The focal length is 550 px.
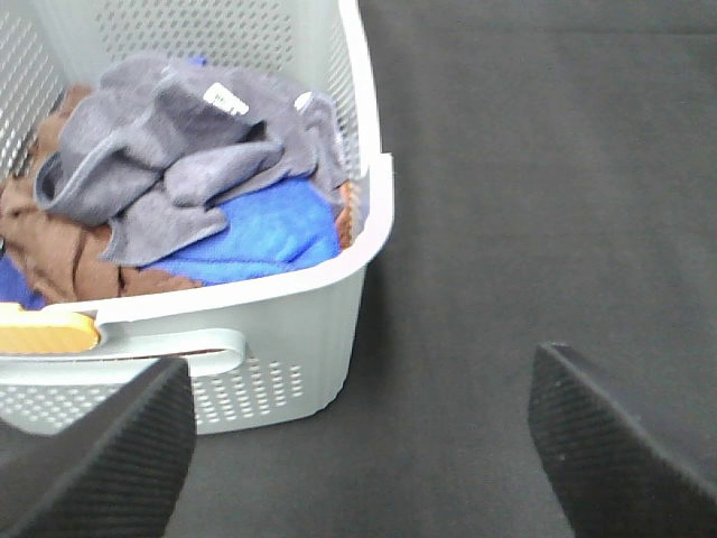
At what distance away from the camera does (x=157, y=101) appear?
37.3 centimetres

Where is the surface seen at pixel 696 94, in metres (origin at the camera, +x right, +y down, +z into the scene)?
(0.379, -0.167, 0.623)

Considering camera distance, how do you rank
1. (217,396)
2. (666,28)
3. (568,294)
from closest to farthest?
1. (217,396)
2. (568,294)
3. (666,28)

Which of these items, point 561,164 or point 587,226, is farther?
point 561,164

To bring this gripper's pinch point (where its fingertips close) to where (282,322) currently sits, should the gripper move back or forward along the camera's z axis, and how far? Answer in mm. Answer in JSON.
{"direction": "forward", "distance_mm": 124}

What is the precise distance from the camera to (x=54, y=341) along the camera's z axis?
21.2 centimetres

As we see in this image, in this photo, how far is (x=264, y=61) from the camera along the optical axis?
53.6cm

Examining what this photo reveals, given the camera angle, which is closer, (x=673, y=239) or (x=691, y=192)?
(x=673, y=239)

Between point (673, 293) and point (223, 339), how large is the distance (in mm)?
384

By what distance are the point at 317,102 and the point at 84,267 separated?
0.230 m

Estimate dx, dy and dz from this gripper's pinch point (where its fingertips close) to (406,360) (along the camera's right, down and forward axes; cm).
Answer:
(3.6, 5.3, 28.4)

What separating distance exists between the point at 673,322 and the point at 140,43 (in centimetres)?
51.7

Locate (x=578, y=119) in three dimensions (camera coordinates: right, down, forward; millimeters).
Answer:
(233, -131, 585)

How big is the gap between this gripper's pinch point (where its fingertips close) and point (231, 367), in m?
0.153

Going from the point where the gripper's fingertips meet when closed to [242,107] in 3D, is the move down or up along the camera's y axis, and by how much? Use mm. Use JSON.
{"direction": "up", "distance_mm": 127}

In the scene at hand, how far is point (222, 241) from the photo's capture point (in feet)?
1.281

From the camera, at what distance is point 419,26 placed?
0.676 m

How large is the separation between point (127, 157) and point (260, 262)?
117mm

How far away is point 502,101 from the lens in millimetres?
595

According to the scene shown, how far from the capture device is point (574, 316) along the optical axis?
43.6cm

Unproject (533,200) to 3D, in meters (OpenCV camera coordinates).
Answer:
(0.163, -0.041, 0.509)

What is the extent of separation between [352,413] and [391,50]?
43.0 cm

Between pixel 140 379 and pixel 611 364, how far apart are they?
0.391m

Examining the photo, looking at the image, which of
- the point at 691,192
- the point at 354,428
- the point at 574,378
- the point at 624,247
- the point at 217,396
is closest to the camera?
the point at 574,378

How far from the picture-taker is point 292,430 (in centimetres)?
37.0

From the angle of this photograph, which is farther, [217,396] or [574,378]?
[217,396]

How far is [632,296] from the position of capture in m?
0.451
